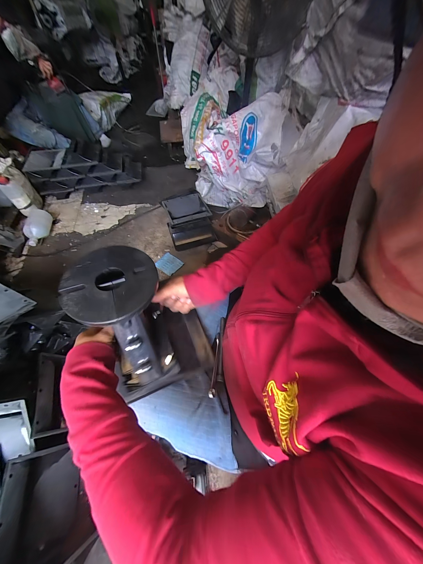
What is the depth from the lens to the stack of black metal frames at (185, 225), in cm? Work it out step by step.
Opposite edges: (182, 194), (196, 246)
Actual span across the view ≈ 31.9 cm
Apparent span = √((196 − 182)² + (246 − 194)²) = 54 px
Focal length ≈ 200 px
Distance from the camera = focal length × actual span / apparent span = 200 × 31.9 / 54 = 118.1 cm
